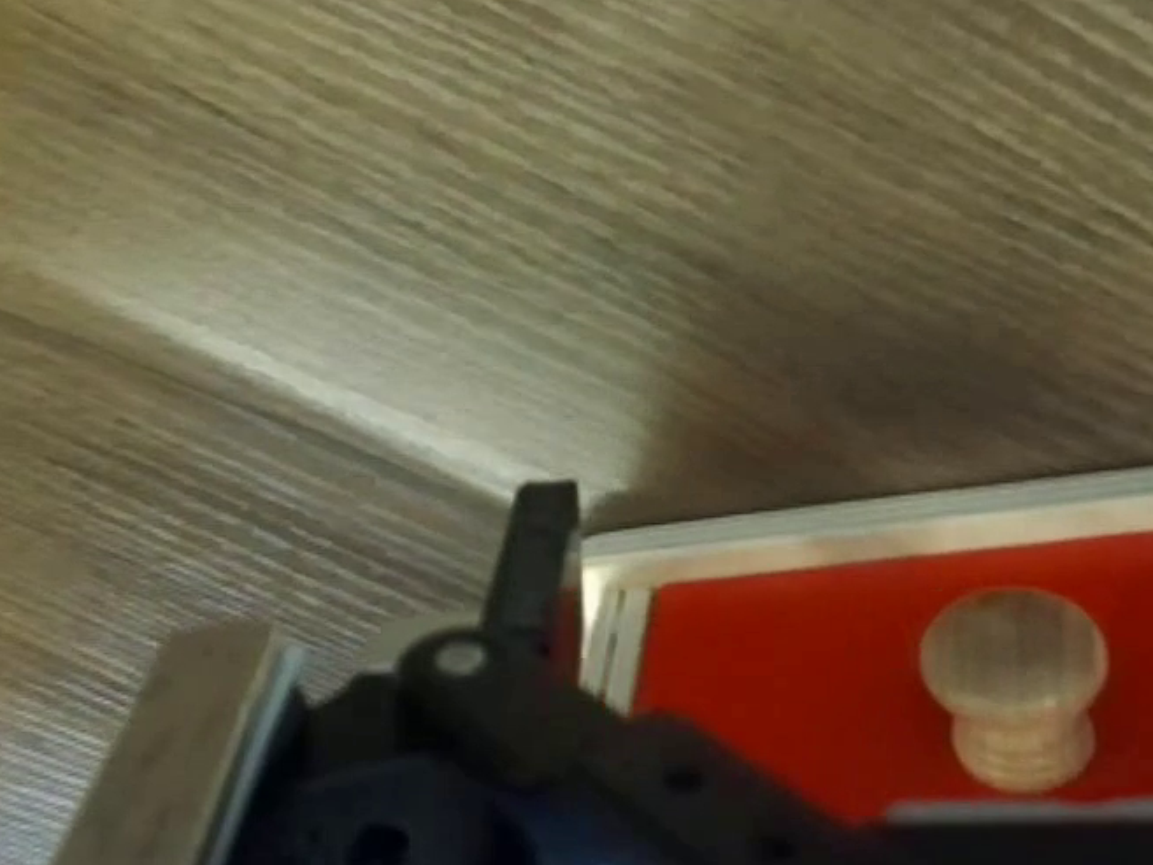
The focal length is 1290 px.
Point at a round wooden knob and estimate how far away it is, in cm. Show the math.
Position in the image: (1013, 671)
Edge pixels: (925, 690), (1101, 690)
Span in the image = 1101 - 925 = 176 px
Actual span ~ 2.2 cm
Depth = focal length * actual span / span in the image = 1290 * 2.2 / 176 = 16.1 cm
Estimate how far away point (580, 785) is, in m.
0.090
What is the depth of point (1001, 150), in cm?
19.5
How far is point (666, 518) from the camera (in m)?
0.234
